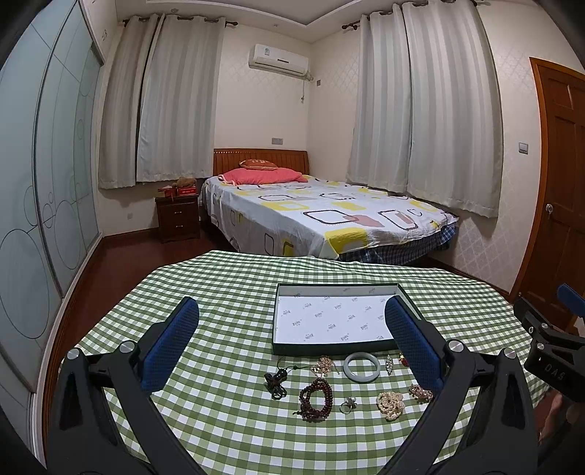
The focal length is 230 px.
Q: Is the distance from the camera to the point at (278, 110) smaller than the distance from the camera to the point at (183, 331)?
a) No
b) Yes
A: a) No
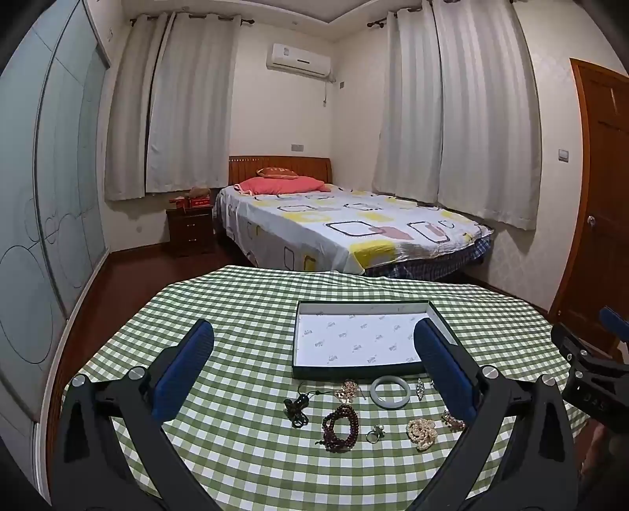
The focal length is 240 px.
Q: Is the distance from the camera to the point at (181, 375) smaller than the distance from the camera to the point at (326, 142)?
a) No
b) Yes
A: b) Yes
